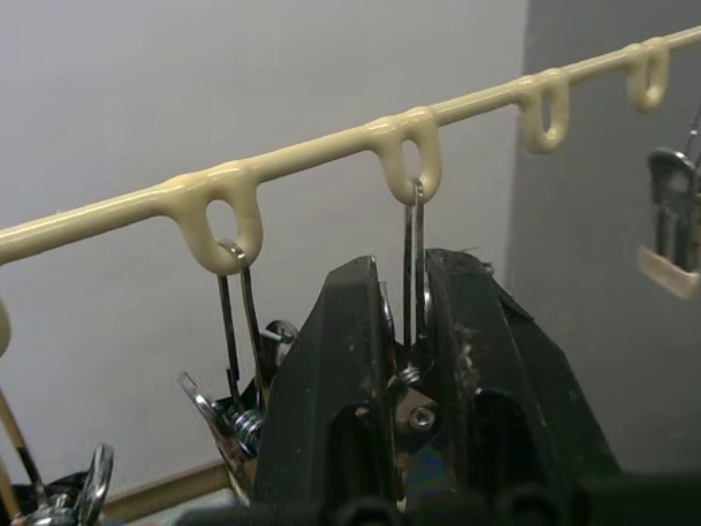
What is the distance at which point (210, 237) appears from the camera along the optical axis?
10.3 cm

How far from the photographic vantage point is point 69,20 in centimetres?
60.2

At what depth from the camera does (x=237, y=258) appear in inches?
4.39

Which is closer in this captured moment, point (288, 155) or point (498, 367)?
point (498, 367)

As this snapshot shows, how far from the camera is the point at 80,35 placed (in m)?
0.613

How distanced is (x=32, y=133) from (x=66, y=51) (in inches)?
4.23

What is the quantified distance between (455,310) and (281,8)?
0.698 m

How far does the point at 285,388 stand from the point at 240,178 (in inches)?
1.83

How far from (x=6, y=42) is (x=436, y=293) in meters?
0.695

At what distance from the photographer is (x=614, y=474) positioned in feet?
0.197

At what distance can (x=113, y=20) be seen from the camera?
24.32 inches

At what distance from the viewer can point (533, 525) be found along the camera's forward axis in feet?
0.169

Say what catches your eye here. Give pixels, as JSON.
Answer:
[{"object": "hanger clip", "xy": [412, 369]}]

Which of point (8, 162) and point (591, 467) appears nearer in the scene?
point (591, 467)

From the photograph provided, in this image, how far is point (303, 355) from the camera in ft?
0.246

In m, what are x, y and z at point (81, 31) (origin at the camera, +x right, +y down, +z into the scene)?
(-0.316, -0.272, 0.611)

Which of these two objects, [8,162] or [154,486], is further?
[154,486]

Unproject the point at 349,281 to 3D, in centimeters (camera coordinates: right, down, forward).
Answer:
(0.0, 0.3, 9.0)
